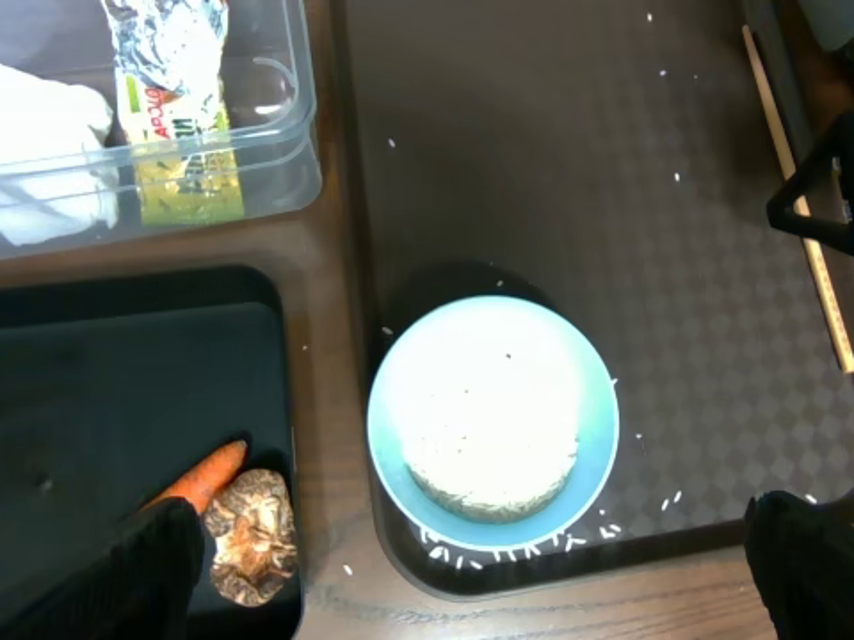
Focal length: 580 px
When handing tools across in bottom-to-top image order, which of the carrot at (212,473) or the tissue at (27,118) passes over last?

the tissue

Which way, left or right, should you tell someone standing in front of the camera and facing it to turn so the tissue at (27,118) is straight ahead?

right

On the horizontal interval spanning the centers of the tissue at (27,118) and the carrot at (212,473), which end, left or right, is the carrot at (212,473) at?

right

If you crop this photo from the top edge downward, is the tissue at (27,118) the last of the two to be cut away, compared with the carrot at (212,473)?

no

